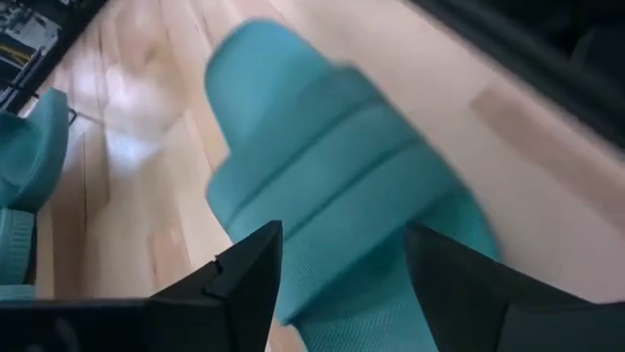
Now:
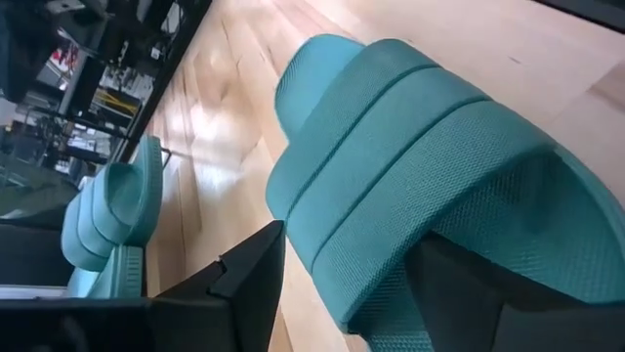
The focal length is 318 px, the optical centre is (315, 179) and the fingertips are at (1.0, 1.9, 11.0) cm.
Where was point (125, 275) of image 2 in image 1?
[9, 240]
